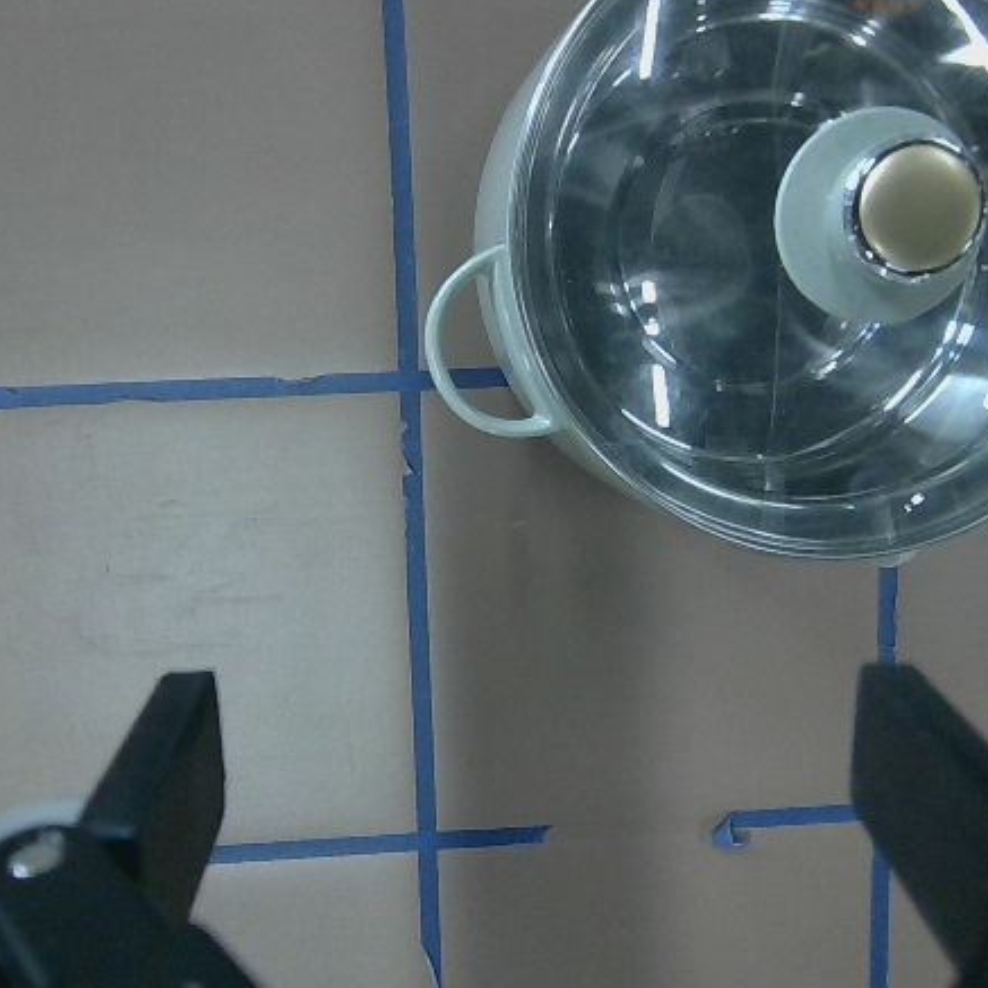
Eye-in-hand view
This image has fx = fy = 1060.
Would the beige knob @ (921, 202) make it through a 0.05 m-wide passage?

Yes.

How far is the lid @ (799, 71) from the beige knob @ (921, 202)?

0.129 m.

Of the beige knob @ (921, 202) and the lid @ (799, 71), which is a longer way from the camera?

The lid.

